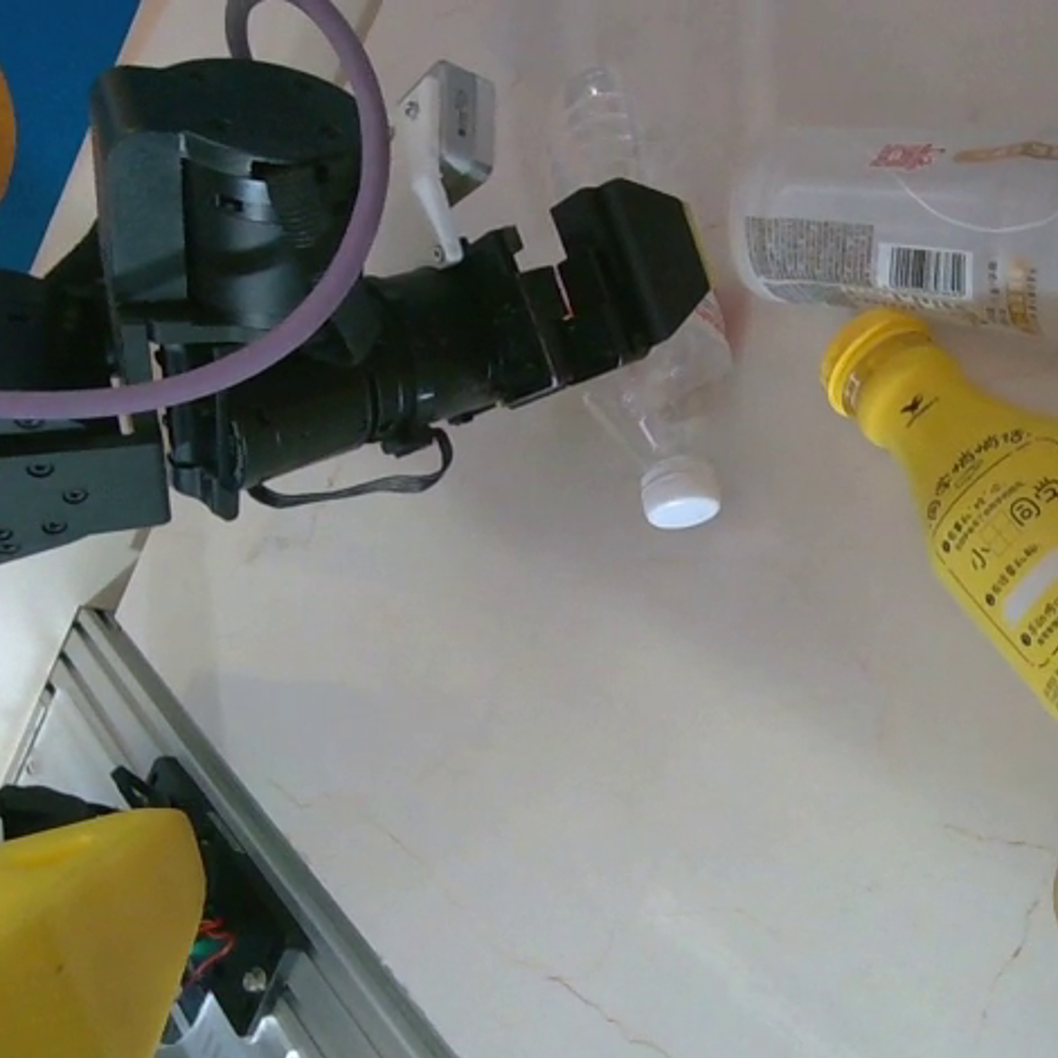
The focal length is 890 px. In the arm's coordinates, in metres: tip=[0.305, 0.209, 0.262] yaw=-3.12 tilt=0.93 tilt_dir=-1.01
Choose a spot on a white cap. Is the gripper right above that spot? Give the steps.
White cap: at (683, 494)
Going straight down, the gripper lands at: (1054, 823)
Gap right in the picture ~ -0.115 m
Gap up in the picture ~ 0.126 m
Picture right, in the arm's axes = (cos(yaw), sin(yaw)) = (cos(-3.12), sin(-3.12)) = (-1.000, -0.022)
Picture up, in the arm's axes = (-sin(yaw), cos(yaw)) = (0.022, -1.000)
Move = gap right * picture right + gap up * picture up = -0.115 * (-1.000, -0.022) + 0.126 * (0.022, -1.000) = (0.118, -0.123) m
New position = tip + move = (0.305, 0.209) + (0.118, -0.123) = (0.423, 0.086) m
Distance to move = sqrt(0.118**2 + (-0.123)**2) = 0.170 m
Lined up (within 0.02 m)? 0.170 >= 0.02, so no
